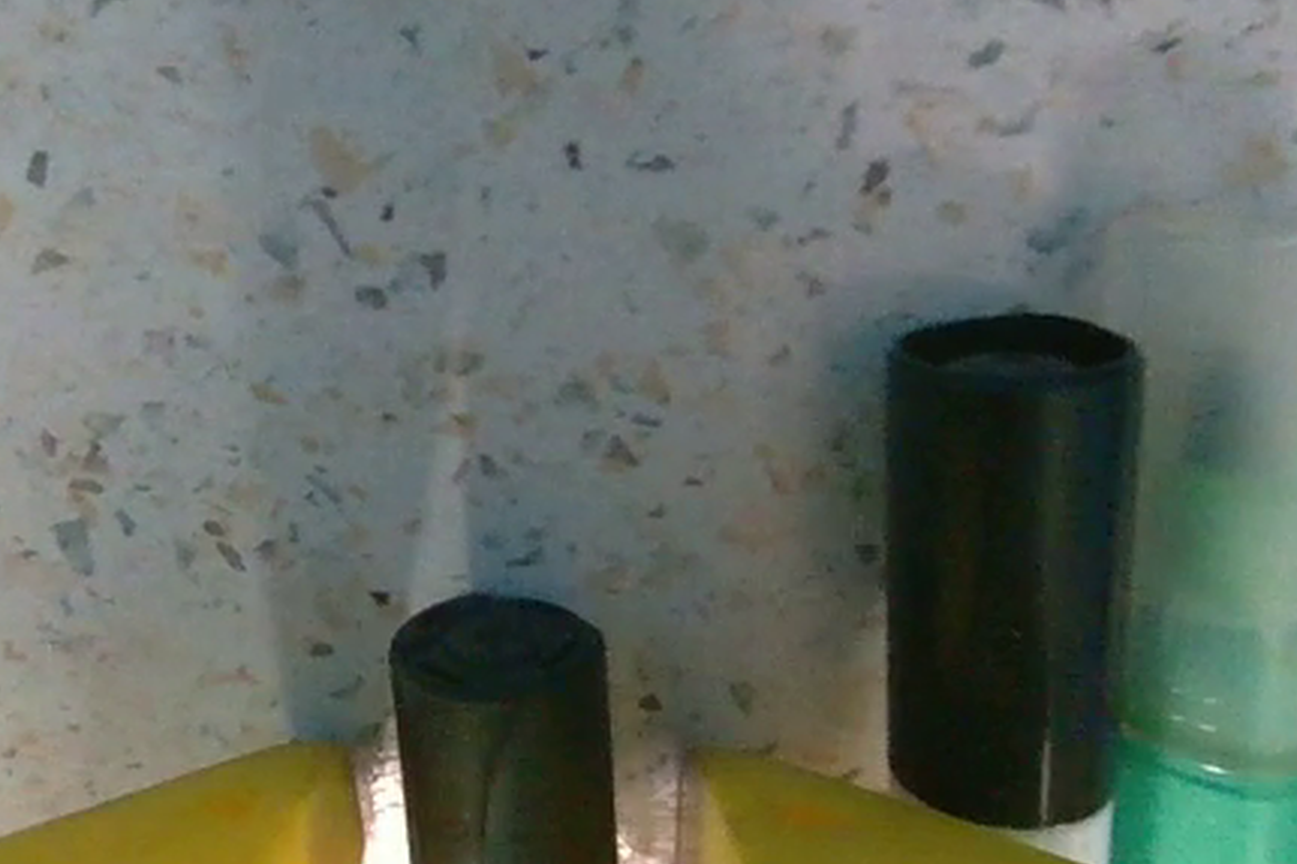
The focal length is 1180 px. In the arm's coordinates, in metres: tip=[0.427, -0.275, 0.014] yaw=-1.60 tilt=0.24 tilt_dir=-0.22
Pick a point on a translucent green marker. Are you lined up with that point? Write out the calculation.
Translucent green marker: pixel (1232, 621)
Spot straight below the gripper: (509, 808)
Gap right in the image ≈ 0.046 m
Gap up in the image ≈ 0.021 m
Image right, in the arm's axes = (cos(yaw), sin(yaw)) = (cos(-1.60), sin(-1.60)) = (-0.029, -1.000)
Image up, in the arm's axes = (-sin(yaw), cos(yaw)) = (1.000, -0.029)
Move = gap right × image right + gap up × image up = 0.046 × (-0.029, -1.000) + 0.021 × (1.000, -0.029) = (0.020, -0.047) m
New position = tip + move = (0.427, -0.275) + (0.020, -0.047) = (0.447, -0.322) m
Distance to move = √(0.020² + (-0.047)²) = 0.051 m
Lined up (within 0.02 m)? 0.051 ≥ 0.02, so no
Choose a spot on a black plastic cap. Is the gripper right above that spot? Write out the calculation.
Black plastic cap: pixel (1006, 564)
Spot straight below the gripper: (509, 808)
Gap right in the image ≈ 0.029 m
Gap up in the image ≈ 0.027 m
Image right, in the arm's axes = (cos(yaw), sin(yaw)) = (cos(-1.60), sin(-1.60)) = (-0.029, -1.000)
Image up, in the arm's axes = (-sin(yaw), cos(yaw)) = (1.000, -0.029)
Move = gap right × image right + gap up × image up = 0.029 × (-0.029, -1.000) + 0.027 × (1.000, -0.029) = (0.026, -0.030) m
New position = tip + move = (0.427, -0.275) + (0.026, -0.030) = (0.453, -0.305) m
Distance to move = √(0.026² + (-0.030)²) = 0.040 m
Lined up (within 0.02 m)? 0.040 ≥ 0.02, so no
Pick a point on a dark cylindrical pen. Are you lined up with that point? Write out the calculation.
Dark cylindrical pen: pixel (501, 711)
Spot straight below the gripper: (509, 808)
Gap right in the image ≈ -0.001 m
Gap up in the image ≈ 0.016 m
Image right, in the arm's axes = (cos(yaw), sin(yaw)) = (cos(-1.60), sin(-1.60)) = (-0.029, -1.000)
Image up, in the arm's axes = (-sin(yaw), cos(yaw)) = (1.000, -0.029)
Move = gap right × image right + gap up × image up = -0.001 × (-0.029, -1.000) + 0.016 × (1.000, -0.029) = (0.016, 0.001) m
New position = tip + move = (0.427, -0.275) + (0.016, 0.001) = (0.443, -0.274) m
Distance to move = √(0.016² + 0.001²) = 0.016 m
Lined up (within 0.02 m)? 0.016 < 0.02, so yes
